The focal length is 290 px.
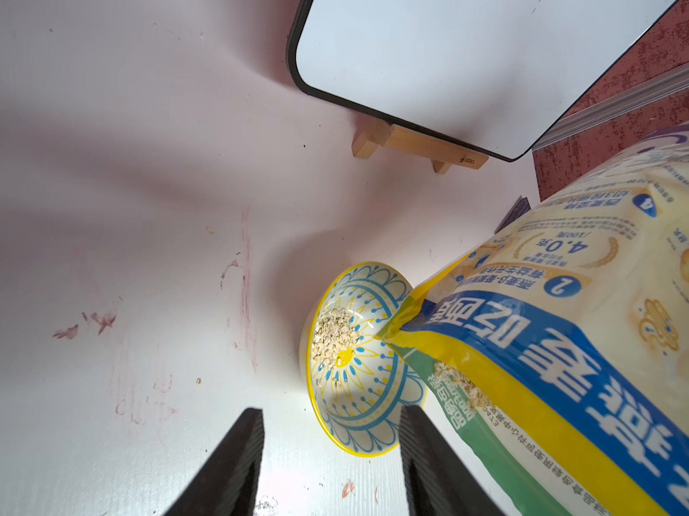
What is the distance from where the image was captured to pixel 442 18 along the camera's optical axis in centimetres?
20.7

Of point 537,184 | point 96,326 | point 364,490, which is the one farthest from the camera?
point 537,184

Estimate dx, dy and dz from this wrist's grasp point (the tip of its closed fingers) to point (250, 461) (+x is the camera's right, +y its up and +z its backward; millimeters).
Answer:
(-23, -4, 14)

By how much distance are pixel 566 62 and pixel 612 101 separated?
0.507 m

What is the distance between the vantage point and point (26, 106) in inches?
5.63

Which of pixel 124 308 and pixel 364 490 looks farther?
pixel 364 490

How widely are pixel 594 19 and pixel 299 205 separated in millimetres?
332

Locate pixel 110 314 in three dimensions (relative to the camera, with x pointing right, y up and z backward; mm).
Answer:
(-127, -29, -152)

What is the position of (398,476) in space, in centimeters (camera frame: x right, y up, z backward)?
(4.9, -18.9, -27.2)

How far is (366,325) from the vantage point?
0.839ft

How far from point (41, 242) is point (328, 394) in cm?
19.2

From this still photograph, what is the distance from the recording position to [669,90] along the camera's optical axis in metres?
0.613

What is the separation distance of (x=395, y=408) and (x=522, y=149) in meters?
0.404

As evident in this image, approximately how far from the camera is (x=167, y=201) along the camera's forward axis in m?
0.180

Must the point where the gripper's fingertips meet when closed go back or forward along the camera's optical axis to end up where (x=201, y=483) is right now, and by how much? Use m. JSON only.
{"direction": "back", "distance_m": 0.032}

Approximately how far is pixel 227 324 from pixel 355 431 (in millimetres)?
109

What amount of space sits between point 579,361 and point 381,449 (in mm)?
130

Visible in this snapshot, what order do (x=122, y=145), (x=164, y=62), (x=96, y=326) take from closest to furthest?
(x=96, y=326)
(x=122, y=145)
(x=164, y=62)

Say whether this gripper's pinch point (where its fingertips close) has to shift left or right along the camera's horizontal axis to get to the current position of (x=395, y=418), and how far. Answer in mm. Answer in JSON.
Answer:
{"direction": "right", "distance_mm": 40}

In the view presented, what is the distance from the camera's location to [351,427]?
196mm

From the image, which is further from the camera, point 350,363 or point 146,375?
point 350,363

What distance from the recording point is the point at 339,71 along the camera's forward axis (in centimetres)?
19.9

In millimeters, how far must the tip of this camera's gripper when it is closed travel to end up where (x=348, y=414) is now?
129

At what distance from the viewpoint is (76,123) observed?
155 millimetres

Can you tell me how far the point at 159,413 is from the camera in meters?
0.159

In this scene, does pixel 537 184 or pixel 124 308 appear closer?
pixel 124 308

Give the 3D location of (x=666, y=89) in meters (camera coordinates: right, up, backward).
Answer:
(0.650, 0.320, -0.614)
